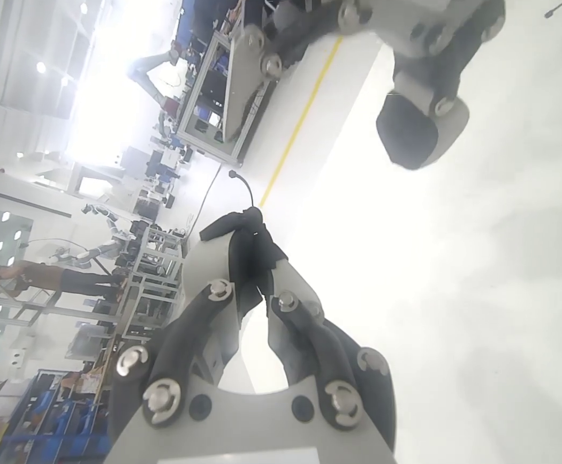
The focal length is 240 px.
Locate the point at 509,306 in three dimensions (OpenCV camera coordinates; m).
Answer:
(0.211, 0.070, 0.250)

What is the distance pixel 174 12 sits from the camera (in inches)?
192.91

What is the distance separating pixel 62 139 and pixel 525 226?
24.655 feet

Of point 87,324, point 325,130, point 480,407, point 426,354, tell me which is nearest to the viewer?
point 480,407

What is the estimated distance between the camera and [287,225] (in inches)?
73.21

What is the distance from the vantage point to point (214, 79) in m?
3.07

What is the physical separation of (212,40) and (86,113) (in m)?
4.55

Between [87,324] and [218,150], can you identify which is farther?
[87,324]

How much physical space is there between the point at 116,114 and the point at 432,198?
282.21 inches

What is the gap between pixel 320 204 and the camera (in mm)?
527

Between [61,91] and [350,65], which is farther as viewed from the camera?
[61,91]

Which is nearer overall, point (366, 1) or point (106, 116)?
point (366, 1)

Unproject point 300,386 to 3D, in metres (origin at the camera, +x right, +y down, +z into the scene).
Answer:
(0.005, 0.043, 0.067)

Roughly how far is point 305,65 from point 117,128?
17.250 ft

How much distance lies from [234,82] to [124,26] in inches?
288.58

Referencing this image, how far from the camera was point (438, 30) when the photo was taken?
113 millimetres

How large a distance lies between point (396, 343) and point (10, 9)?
7594 mm

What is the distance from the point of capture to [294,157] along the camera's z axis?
211.4 centimetres

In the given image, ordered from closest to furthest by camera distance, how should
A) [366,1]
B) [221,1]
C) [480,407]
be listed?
1. [366,1]
2. [480,407]
3. [221,1]

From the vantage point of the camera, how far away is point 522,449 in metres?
0.21

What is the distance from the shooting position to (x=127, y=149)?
5574 millimetres

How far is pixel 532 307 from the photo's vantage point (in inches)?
9.41

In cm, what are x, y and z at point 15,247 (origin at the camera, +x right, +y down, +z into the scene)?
(-541.7, 31.6, 421.4)
